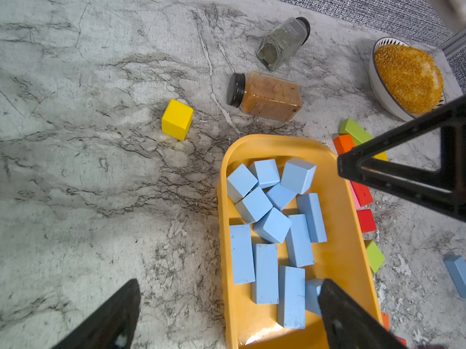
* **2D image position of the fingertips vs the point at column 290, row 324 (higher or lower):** higher
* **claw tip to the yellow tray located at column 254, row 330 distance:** 6.6 inches
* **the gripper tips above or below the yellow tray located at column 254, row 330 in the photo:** above
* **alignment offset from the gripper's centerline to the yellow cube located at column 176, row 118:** 2.3 inches left; 1.7 inches up
